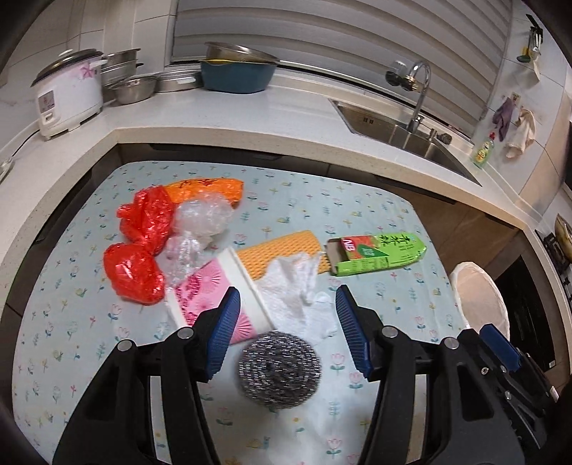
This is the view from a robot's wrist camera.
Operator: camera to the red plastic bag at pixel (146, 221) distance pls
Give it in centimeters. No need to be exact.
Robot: 23 centimeters
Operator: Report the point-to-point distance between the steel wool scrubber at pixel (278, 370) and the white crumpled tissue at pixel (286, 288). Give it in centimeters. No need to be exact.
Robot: 9 centimeters
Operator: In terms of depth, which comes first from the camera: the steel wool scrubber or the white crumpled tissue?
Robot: the steel wool scrubber
